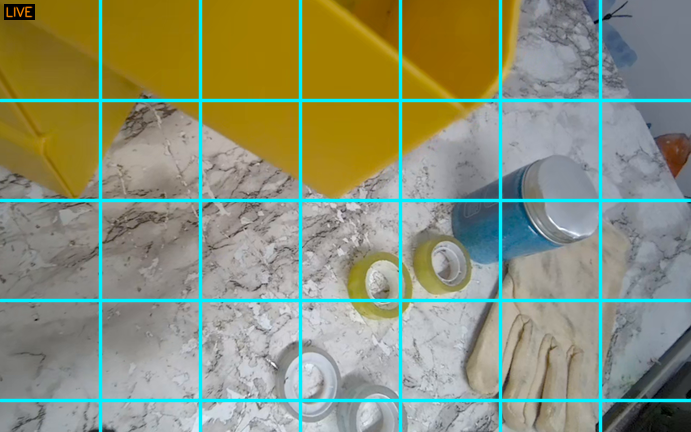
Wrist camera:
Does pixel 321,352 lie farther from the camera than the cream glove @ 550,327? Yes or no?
no
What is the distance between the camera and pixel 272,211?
The depth is 27.5 centimeters.
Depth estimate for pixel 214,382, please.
Depth: 22.2 centimeters.
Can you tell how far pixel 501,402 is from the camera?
I'd say 32.3 centimeters.
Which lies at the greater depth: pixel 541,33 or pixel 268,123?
Looks like pixel 541,33.
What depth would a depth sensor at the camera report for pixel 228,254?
About 24.9 centimeters.
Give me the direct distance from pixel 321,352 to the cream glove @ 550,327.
About 22.9 centimeters, straight-line.
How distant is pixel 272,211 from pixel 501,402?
24.5 centimeters
